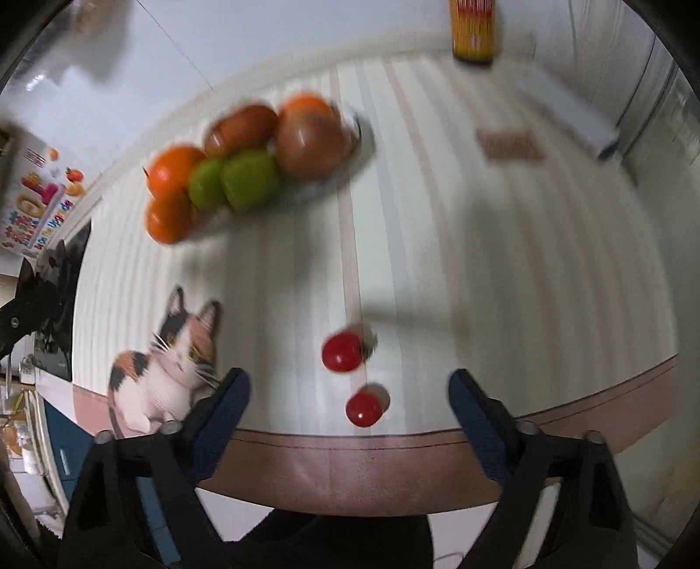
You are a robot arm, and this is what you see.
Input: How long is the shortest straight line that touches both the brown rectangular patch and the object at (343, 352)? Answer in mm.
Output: 213 mm
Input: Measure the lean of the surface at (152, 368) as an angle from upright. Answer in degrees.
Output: 90 degrees
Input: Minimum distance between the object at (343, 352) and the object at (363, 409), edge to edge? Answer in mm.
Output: 17 mm
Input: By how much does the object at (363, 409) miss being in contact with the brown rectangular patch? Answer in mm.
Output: 242 mm
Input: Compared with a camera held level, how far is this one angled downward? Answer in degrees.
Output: 69 degrees
